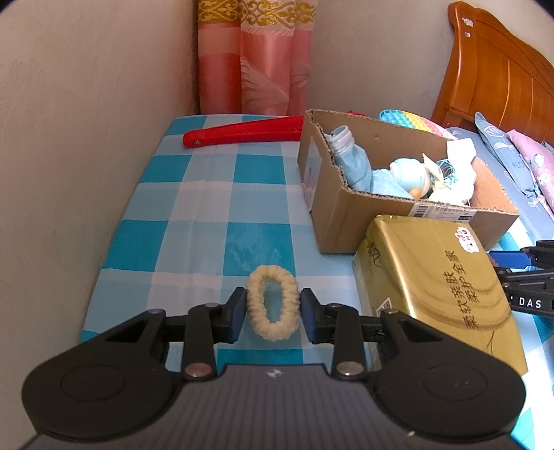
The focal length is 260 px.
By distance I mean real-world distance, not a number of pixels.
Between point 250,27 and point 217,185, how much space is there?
0.301 metres

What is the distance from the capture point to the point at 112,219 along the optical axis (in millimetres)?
207

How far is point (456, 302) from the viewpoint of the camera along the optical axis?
0.117 metres

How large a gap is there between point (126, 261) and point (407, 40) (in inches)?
47.53

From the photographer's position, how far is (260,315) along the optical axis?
140mm

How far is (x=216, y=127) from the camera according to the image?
1.056ft

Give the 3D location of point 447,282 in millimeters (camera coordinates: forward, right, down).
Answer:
(125, 103, 29)

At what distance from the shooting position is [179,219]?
227 millimetres

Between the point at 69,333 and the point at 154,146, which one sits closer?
the point at 69,333

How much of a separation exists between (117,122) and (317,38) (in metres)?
0.923

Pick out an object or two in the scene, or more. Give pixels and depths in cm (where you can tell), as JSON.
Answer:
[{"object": "cream scrunchie", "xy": [273, 306], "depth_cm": 17.8}, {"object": "blue-and-white checked cloth", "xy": [207, 221], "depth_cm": 22.7}, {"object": "wooden headboard", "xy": [501, 76]}, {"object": "pink curtain", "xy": [256, 58], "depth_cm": 36.9}, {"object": "gold tissue pack", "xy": [432, 283], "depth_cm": 12.5}]

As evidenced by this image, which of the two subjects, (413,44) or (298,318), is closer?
(298,318)

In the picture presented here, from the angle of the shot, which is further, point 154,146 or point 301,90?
point 301,90

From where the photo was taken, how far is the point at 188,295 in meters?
0.178

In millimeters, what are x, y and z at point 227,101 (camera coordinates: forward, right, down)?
(482, -96, -273)

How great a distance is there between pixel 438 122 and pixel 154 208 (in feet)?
3.791

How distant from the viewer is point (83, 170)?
155mm

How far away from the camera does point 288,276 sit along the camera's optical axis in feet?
0.513
